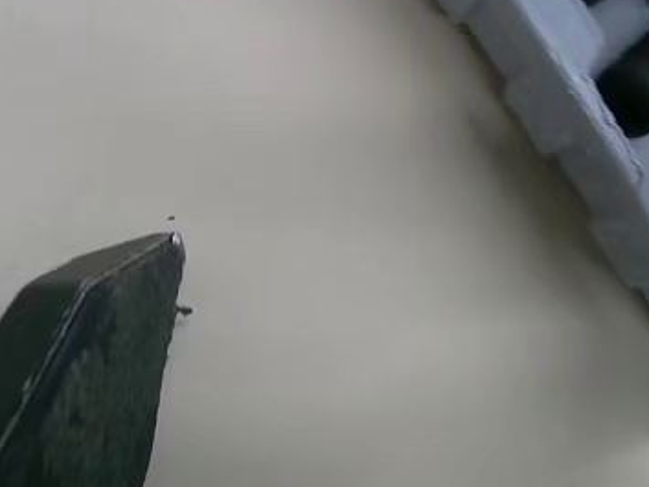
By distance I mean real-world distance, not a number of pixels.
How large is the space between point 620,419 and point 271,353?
0.055 m

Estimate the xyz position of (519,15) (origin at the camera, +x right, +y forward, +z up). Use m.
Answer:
(0.027, 0.097, 0.032)

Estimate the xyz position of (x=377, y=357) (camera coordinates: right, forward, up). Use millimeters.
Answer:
(8, 103, -16)

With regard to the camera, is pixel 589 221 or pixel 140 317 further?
pixel 589 221

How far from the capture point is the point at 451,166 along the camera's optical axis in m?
0.108

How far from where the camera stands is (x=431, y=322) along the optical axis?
105 millimetres

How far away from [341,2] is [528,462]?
0.074 m

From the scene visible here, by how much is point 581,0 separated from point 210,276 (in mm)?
67

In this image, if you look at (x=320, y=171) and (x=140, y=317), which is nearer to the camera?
(x=140, y=317)

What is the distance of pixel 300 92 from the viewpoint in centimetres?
10.5

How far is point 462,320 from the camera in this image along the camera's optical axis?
0.347 ft

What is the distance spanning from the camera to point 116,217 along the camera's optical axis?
0.101 meters

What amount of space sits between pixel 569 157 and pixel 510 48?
0.018 meters

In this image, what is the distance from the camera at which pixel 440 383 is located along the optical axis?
104 mm

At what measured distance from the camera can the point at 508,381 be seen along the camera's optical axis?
0.348 feet

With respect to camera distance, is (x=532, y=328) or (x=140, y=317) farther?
(x=532, y=328)

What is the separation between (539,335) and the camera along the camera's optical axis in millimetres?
107

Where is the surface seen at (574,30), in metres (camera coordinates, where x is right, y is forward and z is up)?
(0.035, 0.099, 0.031)

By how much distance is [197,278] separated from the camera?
3.95 inches

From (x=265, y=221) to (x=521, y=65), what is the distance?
0.044 m

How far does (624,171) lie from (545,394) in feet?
0.116
